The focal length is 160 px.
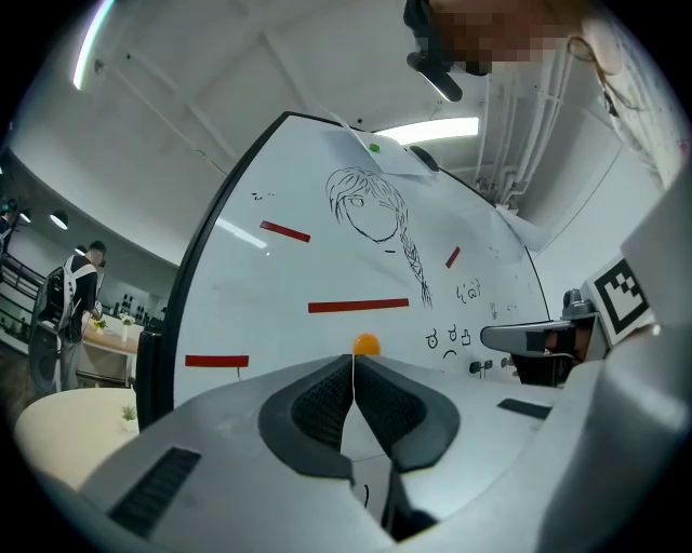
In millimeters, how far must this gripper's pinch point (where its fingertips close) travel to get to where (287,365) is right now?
77

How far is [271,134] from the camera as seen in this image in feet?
0.866

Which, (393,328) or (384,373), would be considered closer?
(384,373)

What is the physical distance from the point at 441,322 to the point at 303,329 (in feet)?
0.627

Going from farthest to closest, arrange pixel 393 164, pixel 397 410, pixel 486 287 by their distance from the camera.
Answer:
pixel 393 164, pixel 486 287, pixel 397 410

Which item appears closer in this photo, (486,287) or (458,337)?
(458,337)

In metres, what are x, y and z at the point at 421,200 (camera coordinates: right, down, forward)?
(0.161, -0.169, 0.327)

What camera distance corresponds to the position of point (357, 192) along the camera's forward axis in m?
0.262

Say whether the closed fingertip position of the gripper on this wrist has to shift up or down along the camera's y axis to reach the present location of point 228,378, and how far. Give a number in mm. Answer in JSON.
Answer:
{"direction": "down", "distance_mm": 40}

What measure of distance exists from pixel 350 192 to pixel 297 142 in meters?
0.180

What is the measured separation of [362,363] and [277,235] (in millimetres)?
165

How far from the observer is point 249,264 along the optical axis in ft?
0.524

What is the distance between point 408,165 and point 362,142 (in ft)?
0.440

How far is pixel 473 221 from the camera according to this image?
15.59 inches

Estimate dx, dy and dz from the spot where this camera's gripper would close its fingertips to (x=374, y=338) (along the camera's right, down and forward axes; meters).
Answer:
(0.021, 0.017, 0.064)

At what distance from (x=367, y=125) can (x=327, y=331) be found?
2662 millimetres

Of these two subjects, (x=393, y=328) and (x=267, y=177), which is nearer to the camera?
(x=393, y=328)

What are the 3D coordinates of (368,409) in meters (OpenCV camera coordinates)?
(0.012, 0.085, 0.086)

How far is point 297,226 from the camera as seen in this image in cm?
19.8

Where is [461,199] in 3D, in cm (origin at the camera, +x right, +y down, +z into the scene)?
(35.9, -24.7, 43.4)

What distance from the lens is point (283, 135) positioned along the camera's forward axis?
27.4 centimetres

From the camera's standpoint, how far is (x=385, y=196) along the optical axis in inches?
11.22

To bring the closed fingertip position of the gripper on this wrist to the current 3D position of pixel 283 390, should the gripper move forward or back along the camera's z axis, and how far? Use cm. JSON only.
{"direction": "back", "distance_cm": 5.2}

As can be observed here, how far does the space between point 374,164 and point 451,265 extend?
272mm

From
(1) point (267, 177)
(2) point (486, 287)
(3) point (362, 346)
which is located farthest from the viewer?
(2) point (486, 287)

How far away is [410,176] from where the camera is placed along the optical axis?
0.362 m

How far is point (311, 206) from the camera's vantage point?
0.218 m
